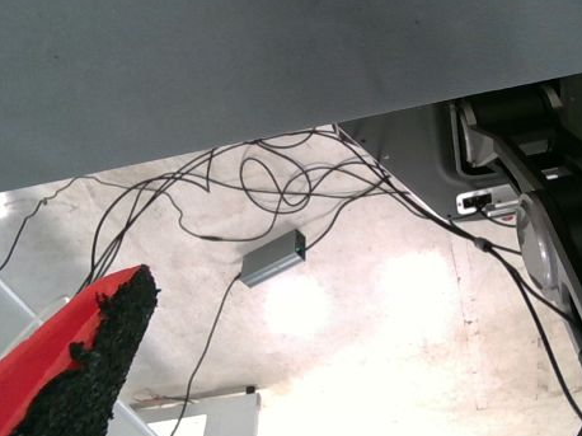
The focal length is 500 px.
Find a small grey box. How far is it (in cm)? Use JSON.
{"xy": [275, 261], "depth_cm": 130.4}
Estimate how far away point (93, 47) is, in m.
0.206
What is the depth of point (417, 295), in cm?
146.3
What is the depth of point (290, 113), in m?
0.231
